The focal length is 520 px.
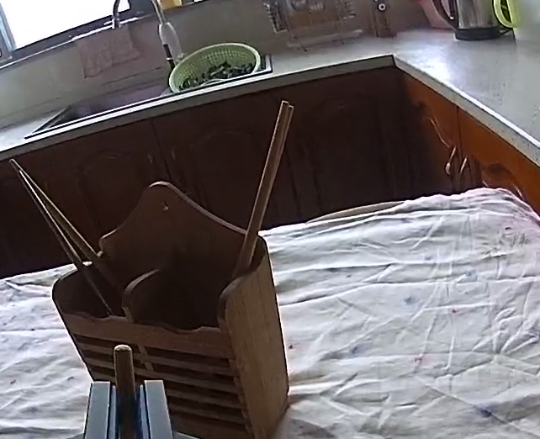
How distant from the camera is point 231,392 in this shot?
0.330m

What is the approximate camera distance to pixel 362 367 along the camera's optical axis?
41.2cm

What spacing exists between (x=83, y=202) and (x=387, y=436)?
4.535ft

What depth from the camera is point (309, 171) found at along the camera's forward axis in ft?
4.926

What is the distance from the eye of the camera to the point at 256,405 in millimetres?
338

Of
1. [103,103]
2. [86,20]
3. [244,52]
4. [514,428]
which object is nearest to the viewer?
[514,428]

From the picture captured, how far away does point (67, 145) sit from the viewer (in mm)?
1451

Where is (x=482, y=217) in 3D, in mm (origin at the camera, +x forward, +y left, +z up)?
(578, -254, 7)

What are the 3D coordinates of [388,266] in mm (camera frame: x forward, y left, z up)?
(542, -127, -47)

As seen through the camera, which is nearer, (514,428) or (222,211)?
(514,428)

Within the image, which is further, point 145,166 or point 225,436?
point 145,166

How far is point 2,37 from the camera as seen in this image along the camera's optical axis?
1988 mm

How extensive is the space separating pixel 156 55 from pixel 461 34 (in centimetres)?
109.8

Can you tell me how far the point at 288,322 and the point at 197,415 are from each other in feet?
0.524

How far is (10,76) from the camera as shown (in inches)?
75.09

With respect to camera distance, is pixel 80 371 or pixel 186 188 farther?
pixel 186 188

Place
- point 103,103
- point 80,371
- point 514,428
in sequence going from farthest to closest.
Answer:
point 103,103, point 80,371, point 514,428

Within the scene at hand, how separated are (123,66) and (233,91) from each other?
69.7 cm

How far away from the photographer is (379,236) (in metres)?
0.593

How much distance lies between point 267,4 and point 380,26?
1.274 ft

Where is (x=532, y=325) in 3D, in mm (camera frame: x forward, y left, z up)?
(407, -236, -83)

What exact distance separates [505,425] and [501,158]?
1.864 feet

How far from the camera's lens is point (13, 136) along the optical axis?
5.337 ft
